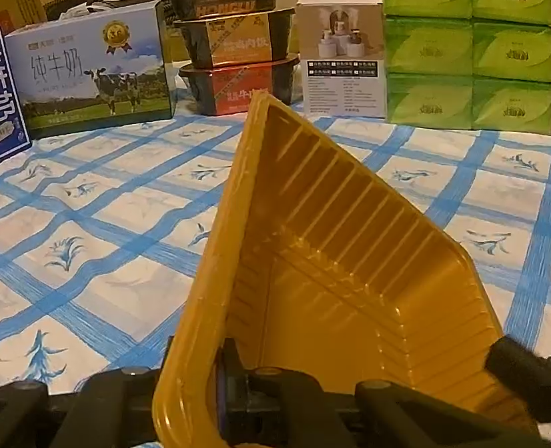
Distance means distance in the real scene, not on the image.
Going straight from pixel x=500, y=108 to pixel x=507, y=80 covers 1.7 in.
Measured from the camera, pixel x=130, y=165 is 25.7 in away.
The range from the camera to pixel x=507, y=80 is 25.4 in.
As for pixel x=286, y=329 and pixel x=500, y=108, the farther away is pixel x=500, y=108.
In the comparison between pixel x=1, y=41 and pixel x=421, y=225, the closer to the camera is pixel x=421, y=225.
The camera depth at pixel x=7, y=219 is 21.1 in.
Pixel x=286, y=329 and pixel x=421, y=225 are 5.8 in apart.
